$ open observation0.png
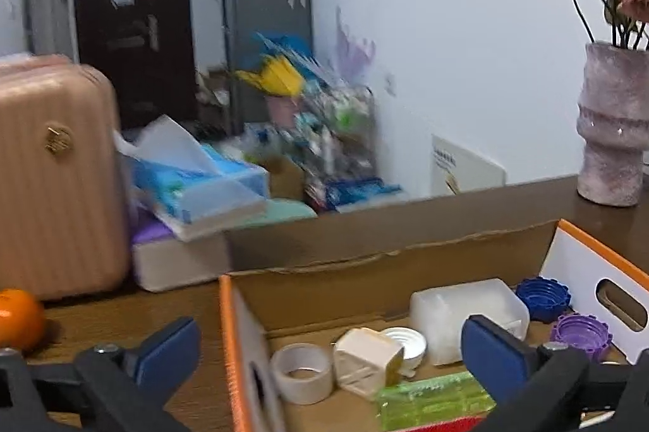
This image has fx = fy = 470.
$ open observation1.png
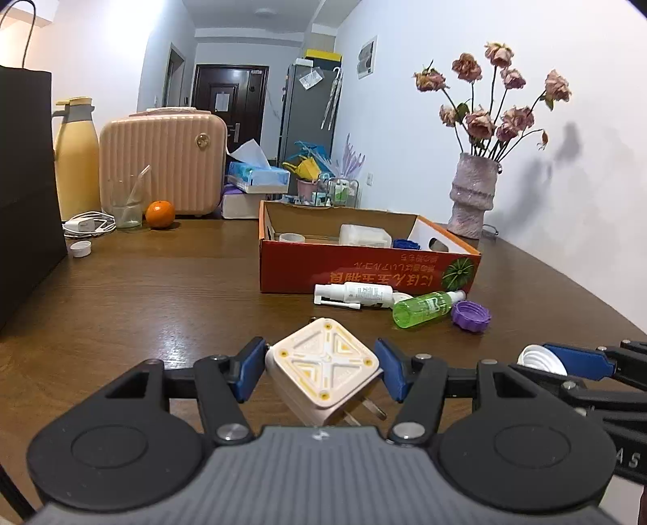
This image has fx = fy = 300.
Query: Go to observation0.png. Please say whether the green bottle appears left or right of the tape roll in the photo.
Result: Right
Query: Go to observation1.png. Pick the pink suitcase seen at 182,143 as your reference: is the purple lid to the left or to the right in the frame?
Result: Right
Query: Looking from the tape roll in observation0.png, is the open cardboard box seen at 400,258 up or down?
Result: Up
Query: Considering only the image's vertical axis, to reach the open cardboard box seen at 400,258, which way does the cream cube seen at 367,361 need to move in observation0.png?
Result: Up
